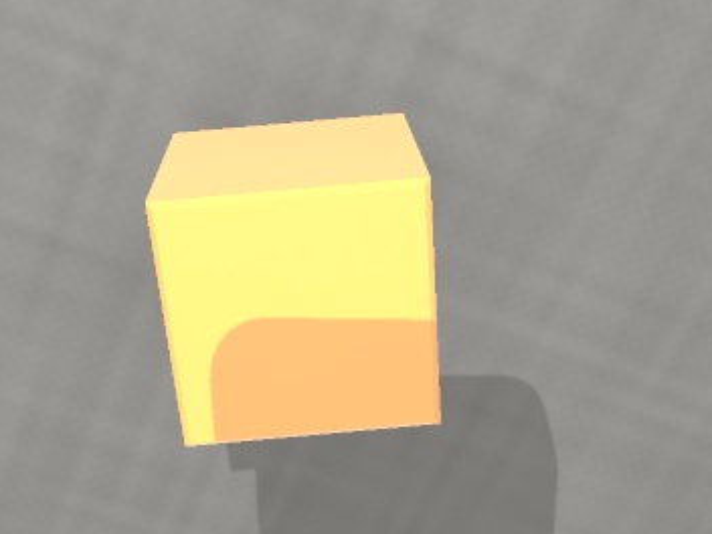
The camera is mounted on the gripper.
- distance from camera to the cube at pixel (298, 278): 8.6 centimetres
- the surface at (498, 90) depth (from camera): 10.5 centimetres
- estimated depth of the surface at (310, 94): 10.4 centimetres
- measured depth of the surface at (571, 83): 10.5 centimetres
